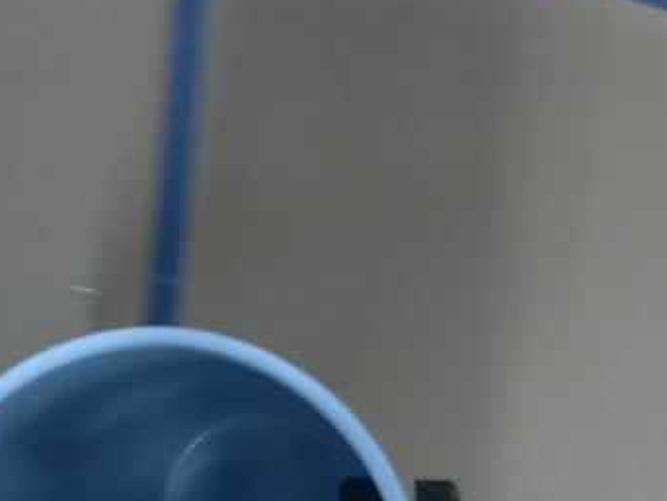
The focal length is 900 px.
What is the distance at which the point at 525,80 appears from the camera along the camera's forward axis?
290 mm

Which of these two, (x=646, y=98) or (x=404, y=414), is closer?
(x=404, y=414)

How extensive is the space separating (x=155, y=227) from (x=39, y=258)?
0.032 m

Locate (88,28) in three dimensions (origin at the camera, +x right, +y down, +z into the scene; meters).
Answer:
(-0.066, -0.059, 0.247)

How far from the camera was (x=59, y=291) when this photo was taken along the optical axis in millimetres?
244

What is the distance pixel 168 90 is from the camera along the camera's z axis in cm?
25.4

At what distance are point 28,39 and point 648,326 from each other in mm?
213

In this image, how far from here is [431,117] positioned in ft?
0.918

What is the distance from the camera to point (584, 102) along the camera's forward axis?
0.972 ft

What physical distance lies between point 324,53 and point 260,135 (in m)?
0.031

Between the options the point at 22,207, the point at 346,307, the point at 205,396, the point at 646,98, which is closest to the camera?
the point at 205,396

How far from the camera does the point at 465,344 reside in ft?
0.929

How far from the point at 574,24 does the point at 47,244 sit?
0.176m

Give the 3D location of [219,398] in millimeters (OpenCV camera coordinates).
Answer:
(-26, 33, 200)

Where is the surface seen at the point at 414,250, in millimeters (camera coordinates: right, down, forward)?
(25, 0, 278)

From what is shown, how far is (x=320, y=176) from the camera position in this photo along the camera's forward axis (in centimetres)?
26.8

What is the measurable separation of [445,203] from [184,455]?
11.7 cm

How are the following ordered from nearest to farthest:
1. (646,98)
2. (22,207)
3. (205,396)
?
(205,396), (22,207), (646,98)

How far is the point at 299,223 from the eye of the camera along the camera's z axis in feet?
0.874

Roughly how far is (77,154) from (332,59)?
0.079 m

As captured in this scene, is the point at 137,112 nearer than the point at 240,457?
No

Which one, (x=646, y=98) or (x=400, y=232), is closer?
(x=400, y=232)

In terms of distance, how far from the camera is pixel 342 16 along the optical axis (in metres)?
0.270
